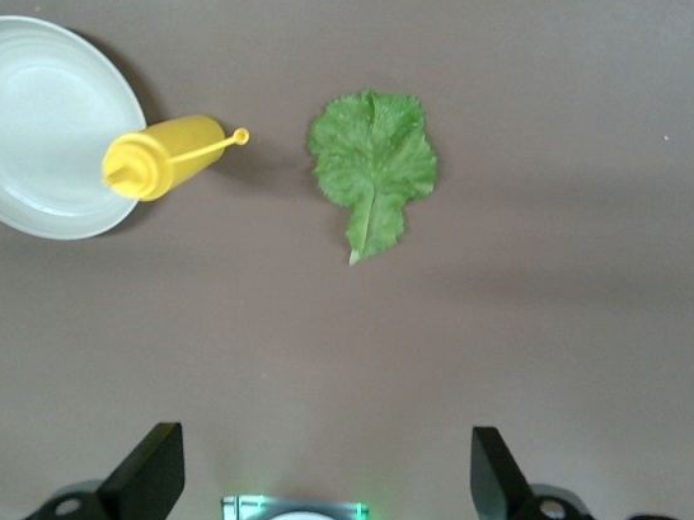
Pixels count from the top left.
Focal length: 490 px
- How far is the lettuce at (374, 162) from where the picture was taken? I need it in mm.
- Estimated at 457 millimetres.
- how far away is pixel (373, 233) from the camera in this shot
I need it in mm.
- 487 millimetres.
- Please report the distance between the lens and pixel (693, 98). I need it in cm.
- Its depth is about 43.6 centimetres.
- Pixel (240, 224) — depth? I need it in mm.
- That's 507 millimetres.
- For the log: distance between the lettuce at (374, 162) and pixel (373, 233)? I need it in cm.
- The distance is about 7.1 centimetres.
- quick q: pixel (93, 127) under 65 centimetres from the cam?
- Yes.
